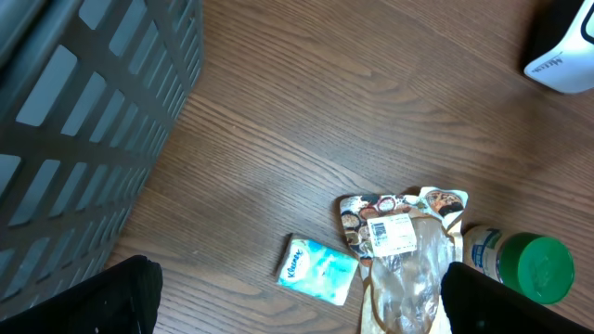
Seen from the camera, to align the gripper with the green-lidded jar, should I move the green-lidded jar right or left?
left

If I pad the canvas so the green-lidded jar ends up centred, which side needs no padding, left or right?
left

